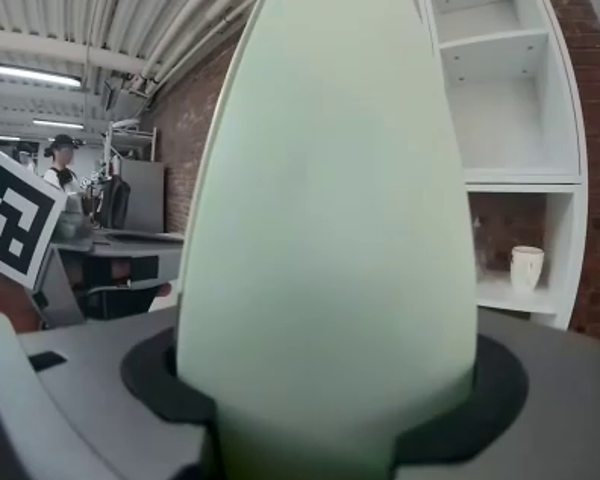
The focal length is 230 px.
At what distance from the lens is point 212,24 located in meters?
1.31

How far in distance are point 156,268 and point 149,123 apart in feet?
13.81

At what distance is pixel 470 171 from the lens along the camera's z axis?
387mm

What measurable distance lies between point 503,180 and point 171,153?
2.89m

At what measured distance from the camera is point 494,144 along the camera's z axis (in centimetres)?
50.4

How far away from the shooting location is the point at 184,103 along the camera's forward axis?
82.13 inches

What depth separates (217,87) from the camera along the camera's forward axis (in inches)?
63.01

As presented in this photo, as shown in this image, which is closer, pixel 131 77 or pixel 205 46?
pixel 205 46

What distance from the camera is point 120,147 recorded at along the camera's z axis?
2681mm

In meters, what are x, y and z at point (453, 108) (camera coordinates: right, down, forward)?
(0.493, -0.398, 0.553)

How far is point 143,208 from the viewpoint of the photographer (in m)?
2.32

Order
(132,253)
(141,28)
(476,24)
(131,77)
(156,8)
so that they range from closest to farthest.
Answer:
1. (132,253)
2. (476,24)
3. (156,8)
4. (141,28)
5. (131,77)

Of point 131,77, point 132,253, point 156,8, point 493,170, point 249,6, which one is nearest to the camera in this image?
point 132,253

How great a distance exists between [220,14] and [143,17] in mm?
1091

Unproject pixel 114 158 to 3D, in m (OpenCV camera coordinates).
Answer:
(-2.050, -0.780, 2.027)

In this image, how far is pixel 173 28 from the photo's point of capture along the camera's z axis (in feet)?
4.03

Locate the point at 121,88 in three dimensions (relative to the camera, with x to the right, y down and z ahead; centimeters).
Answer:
(-275.6, -209.2, 247.5)

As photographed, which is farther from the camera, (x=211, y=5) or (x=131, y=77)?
(x=131, y=77)

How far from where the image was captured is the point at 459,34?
1.497ft

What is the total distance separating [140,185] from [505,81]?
3020mm

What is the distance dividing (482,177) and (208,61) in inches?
95.77

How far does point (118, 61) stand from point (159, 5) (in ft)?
3.69

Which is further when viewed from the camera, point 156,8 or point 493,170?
point 156,8
